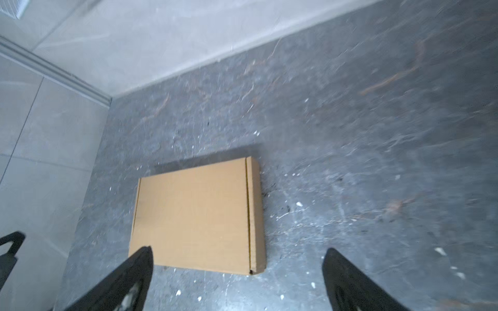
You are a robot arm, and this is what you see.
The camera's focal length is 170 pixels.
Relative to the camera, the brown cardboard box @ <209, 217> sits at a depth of 29.6 cm.
